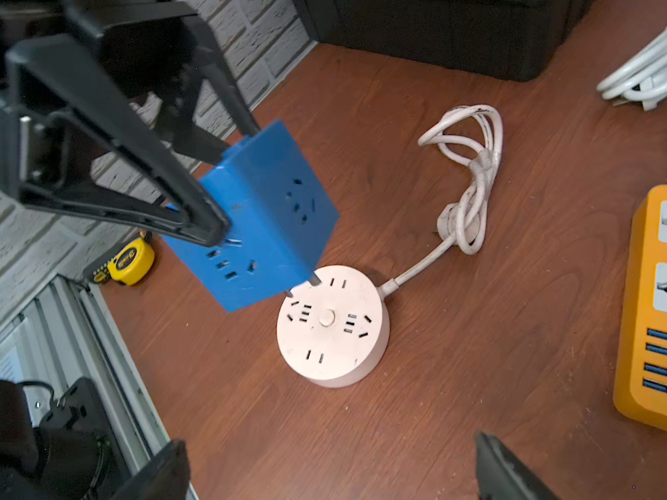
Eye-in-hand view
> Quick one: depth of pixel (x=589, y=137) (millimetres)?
Approx. 361 mm.
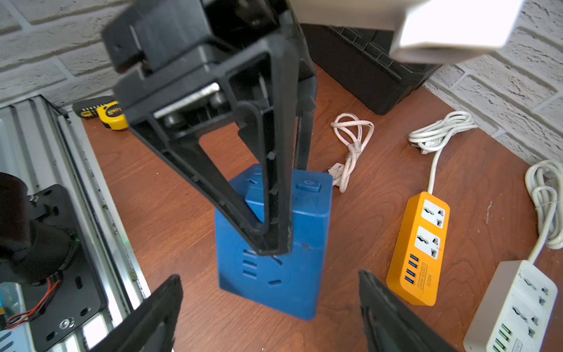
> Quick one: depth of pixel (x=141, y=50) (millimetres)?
Approx. 74 mm.
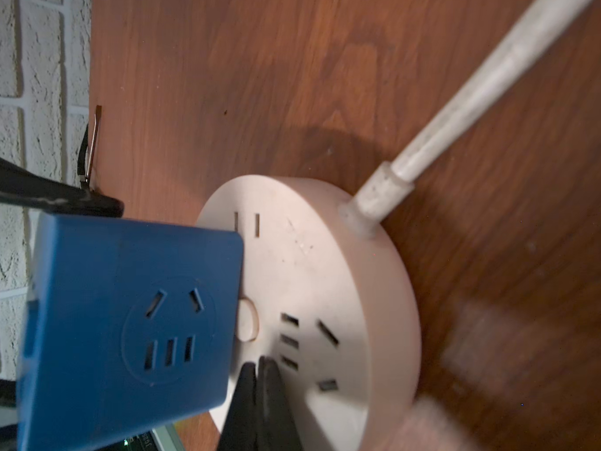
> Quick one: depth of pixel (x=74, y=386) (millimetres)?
Approx. 72 mm.
